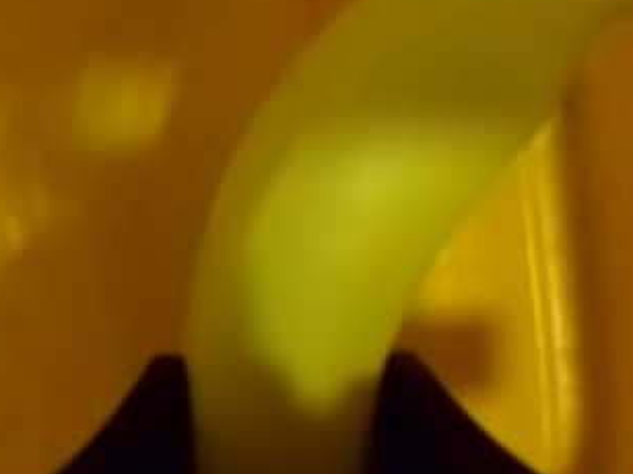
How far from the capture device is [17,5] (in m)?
0.16

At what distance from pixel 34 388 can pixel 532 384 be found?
0.401ft

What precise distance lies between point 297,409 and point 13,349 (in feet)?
0.29

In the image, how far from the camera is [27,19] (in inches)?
6.57

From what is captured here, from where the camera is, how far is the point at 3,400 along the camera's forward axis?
0.17m

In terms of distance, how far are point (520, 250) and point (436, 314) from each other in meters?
0.03

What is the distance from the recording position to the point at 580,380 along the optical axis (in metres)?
0.19

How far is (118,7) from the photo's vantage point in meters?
0.18

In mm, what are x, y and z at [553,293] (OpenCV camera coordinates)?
(60, 14, 195)

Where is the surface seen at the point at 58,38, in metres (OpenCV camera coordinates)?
(-0.059, -0.046, 0.174)

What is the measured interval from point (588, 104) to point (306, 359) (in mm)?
108

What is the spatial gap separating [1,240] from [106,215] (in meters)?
0.03

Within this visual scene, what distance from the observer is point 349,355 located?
11.3 cm

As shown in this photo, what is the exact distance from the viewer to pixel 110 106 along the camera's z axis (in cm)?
18.1

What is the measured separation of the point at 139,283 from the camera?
184 millimetres

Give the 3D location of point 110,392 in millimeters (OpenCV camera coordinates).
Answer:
(-48, 37, 180)

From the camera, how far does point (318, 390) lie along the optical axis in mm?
113

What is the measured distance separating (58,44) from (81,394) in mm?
82
